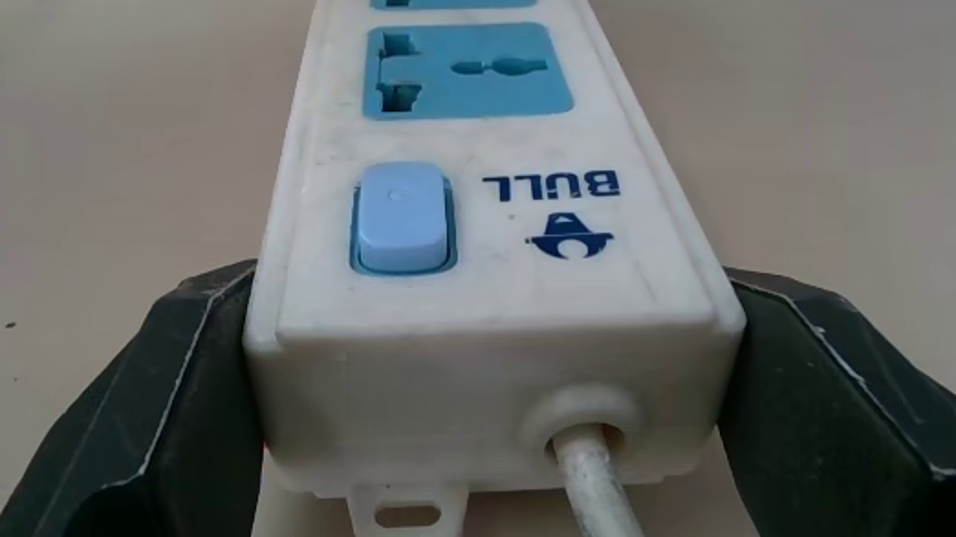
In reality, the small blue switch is 11mm wide.
